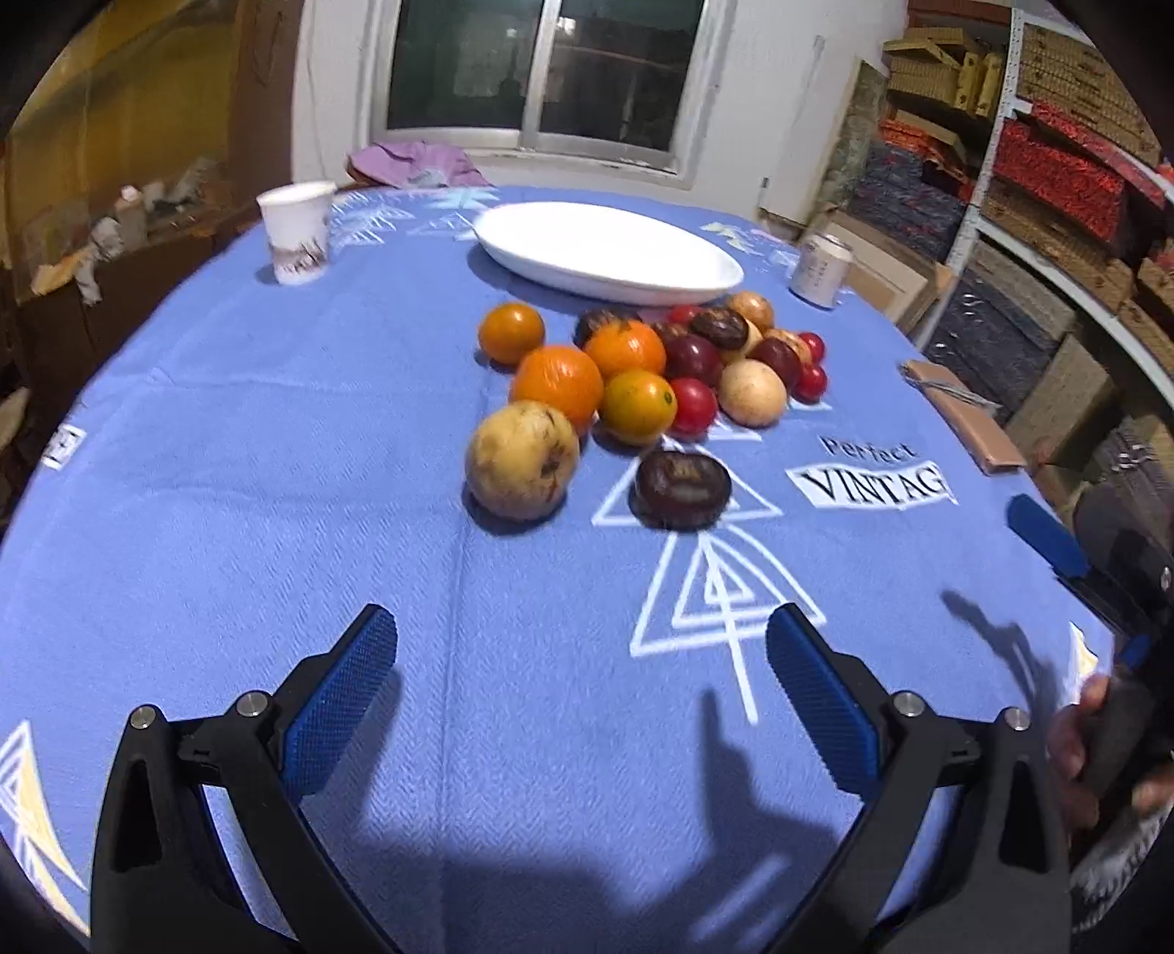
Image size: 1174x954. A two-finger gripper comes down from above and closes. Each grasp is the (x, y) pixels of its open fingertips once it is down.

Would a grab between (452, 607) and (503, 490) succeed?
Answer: No

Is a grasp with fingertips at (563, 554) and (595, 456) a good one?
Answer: No

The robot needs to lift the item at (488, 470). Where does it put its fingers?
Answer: [[425, 456], [624, 507]]

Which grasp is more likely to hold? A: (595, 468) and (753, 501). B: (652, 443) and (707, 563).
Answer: A

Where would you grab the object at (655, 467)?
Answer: [[604, 514], [740, 481]]

